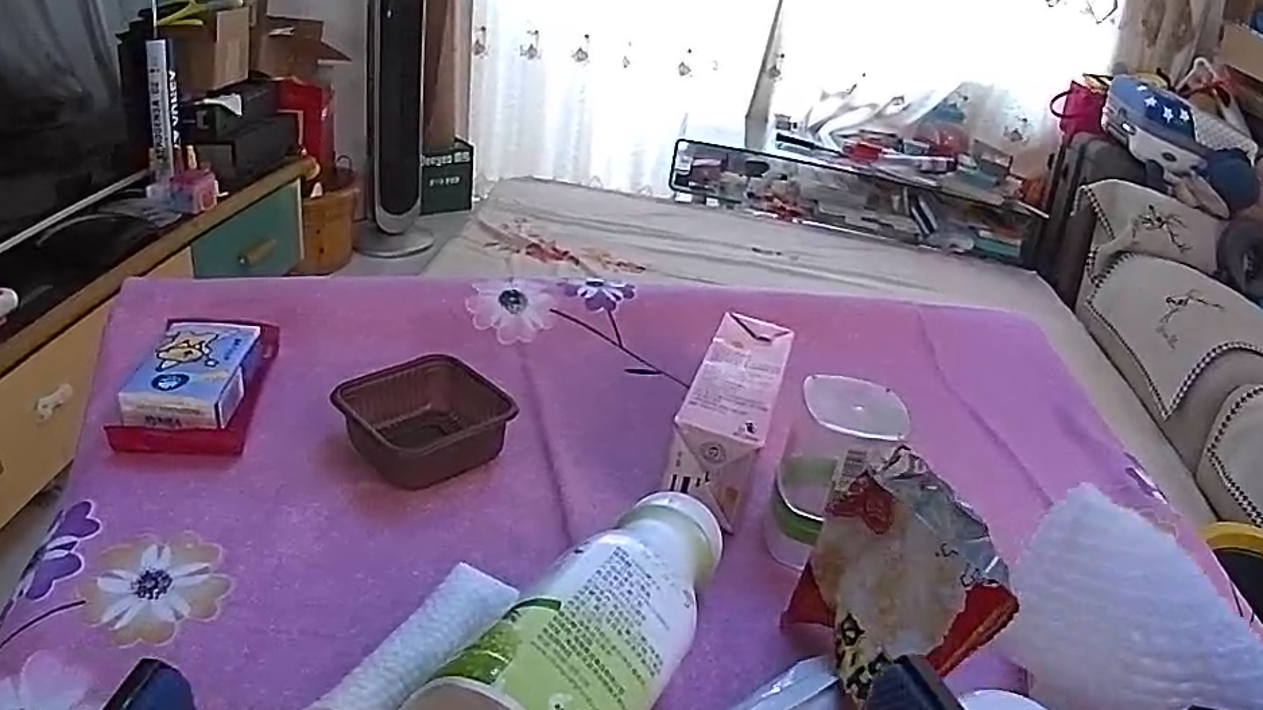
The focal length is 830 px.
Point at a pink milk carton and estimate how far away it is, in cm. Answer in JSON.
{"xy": [731, 399], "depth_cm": 35.5}
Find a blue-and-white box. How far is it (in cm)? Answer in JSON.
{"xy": [194, 385], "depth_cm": 37.6}
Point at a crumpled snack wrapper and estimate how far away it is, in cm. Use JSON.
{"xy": [899, 567], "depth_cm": 24.3}
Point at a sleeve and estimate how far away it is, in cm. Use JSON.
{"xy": [1142, 621], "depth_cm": 21.8}
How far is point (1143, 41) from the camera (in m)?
2.066
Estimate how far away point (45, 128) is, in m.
1.474
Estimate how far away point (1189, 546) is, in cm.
35.2
